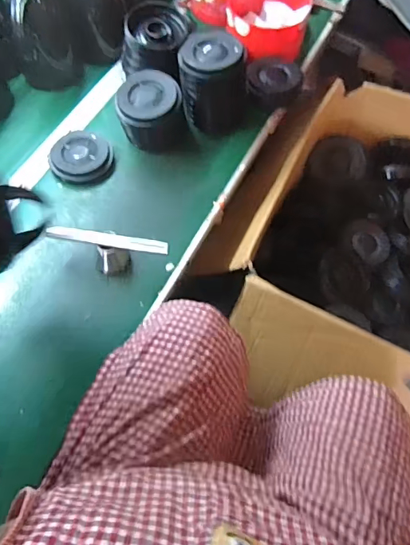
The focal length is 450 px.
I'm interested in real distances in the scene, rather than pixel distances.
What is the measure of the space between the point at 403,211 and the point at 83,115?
738 mm

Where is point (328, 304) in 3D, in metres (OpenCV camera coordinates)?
(0.248, 0.064, 0.929)

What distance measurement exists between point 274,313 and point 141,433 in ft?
1.15

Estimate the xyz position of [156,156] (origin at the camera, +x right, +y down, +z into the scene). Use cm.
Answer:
(-9.8, -23.3, 88.3)

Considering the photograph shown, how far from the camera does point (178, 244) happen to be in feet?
2.53

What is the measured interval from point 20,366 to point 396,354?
569mm

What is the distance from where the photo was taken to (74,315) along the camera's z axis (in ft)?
2.33

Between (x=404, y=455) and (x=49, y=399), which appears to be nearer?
(x=404, y=455)

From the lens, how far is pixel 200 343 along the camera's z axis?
579 millimetres

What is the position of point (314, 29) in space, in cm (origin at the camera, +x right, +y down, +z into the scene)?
(26.2, -58.7, 108.3)

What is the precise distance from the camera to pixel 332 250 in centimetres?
95.4

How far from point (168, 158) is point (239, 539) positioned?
721mm

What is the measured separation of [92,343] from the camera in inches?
27.27

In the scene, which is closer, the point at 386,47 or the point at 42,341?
the point at 42,341

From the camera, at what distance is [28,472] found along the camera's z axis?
59.7 centimetres

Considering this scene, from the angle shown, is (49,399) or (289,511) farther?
(49,399)

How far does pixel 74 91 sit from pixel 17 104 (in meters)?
0.13

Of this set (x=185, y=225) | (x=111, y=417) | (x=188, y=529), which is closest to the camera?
(x=188, y=529)

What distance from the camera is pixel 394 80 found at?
1.40m

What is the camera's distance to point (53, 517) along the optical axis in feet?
1.02

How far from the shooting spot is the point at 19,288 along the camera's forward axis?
2.360 ft

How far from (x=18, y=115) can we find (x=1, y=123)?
4.3cm

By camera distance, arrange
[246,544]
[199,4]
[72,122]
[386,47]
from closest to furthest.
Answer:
[246,544] → [72,122] → [199,4] → [386,47]
